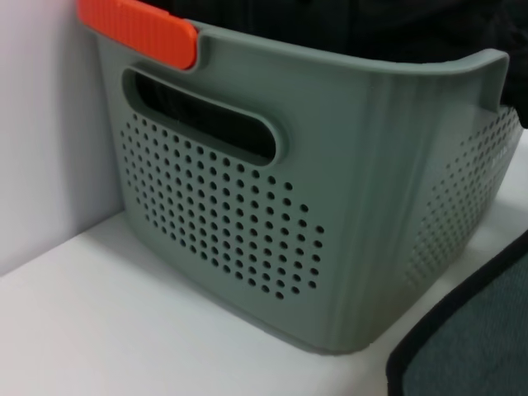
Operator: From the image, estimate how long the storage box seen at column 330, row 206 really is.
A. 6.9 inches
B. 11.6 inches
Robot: B. 11.6 inches
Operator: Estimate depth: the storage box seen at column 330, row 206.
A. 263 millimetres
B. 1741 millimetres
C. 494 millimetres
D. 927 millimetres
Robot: A. 263 millimetres
